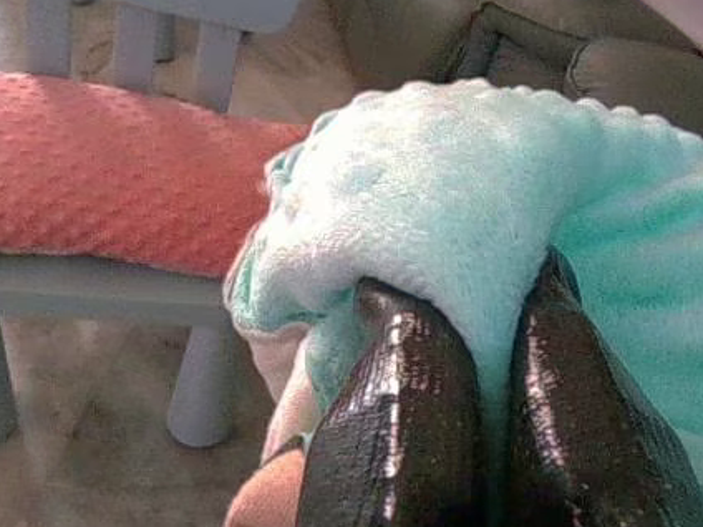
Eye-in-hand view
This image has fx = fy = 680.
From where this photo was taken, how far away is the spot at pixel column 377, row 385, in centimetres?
Its depth is about 6.7cm.
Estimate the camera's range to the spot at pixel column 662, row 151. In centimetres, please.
It's 12.8cm away.
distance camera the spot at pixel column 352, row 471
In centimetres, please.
Maybe 6.2cm.
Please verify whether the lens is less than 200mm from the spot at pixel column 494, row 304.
Yes
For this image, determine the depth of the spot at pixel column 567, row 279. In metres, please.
0.082m.
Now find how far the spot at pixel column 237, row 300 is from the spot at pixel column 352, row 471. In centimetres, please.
It comes to 7.0cm.
